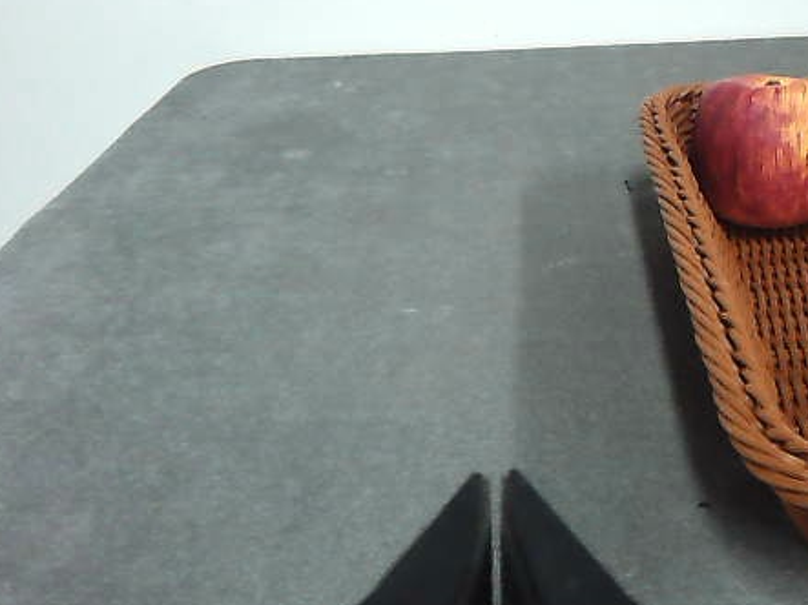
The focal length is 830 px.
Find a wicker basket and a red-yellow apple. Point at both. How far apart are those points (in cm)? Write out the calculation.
Wicker basket: at (801, 310), depth ≈ 34.2 cm
Red-yellow apple: at (768, 159), depth ≈ 36.3 cm
Offset in the image plane ≈ 6.6 cm
Depth offset = 36.3 - 34.2 = 2.1 cm
Straight-line distance = sqrt(offset in the image plane^2 + depth offset^2) = sqrt(6.6^2 + 2.1^2) = 6.9 cm
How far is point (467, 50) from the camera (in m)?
0.71
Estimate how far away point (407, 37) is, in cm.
70.4
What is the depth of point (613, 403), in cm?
31.3
